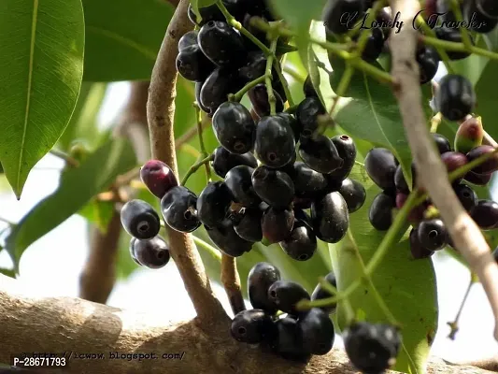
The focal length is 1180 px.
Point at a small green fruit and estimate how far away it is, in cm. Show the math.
Pixel: (469, 135)
Edges: (460, 151), (479, 117)
Apparent span = sqrt((479 - 460)^2 + (151 - 117)^2) = 39 px
Real span: about 1.7 cm
Distance = focal length * real span / apparent span = 1180 * 1.7 / 39 = 51.4 cm
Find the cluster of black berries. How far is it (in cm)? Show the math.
Pixel: (286, 324)
Edges: (248, 287), (330, 349)
Apparent span = sqrt((330 - 248)^2 + (349 - 287)^2) = 103 px
Real span: about 4.9 cm
Distance = focal length * real span / apparent span = 1180 * 4.9 / 103 = 56.1 cm
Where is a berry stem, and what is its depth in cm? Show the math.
Pixel: (202, 141)
Edges: (195, 103), (208, 182)
Apparent span = sqrt((208 - 195)^2 + (182 - 103)^2) = 80 px
Real span: about 3.9 cm
Distance = focal length * real span / apparent span = 1180 * 3.9 / 80 = 57.5 cm
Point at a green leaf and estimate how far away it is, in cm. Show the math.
Pixel: (71, 194)
Edges: (7, 250), (129, 144)
Apparent span = sqrt((129 - 7)^2 + (250 - 144)^2) = 162 px
Real span: about 10.0 cm
Distance = focal length * real span / apparent span = 1180 * 10.0 / 162 = 72.8 cm
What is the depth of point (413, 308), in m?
0.551
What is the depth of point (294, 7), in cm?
42.3
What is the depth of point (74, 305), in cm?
57.2
